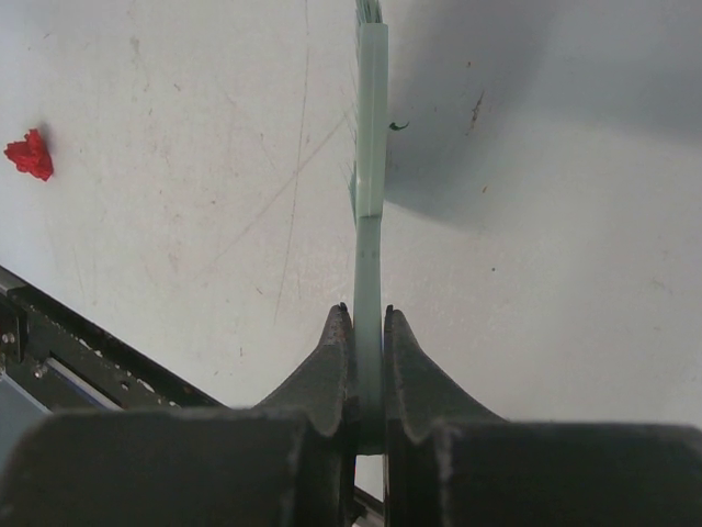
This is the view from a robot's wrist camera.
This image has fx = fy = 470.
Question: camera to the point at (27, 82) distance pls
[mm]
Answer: About 465 mm from the camera.

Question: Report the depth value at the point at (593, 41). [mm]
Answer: 211 mm or so.

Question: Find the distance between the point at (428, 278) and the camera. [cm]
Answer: I'd say 28.0 cm.

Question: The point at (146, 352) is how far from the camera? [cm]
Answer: Roughly 44.9 cm from the viewpoint.

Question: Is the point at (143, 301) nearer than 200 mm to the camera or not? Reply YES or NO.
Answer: NO.

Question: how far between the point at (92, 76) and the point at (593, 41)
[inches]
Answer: Best guess: 15.4 in.

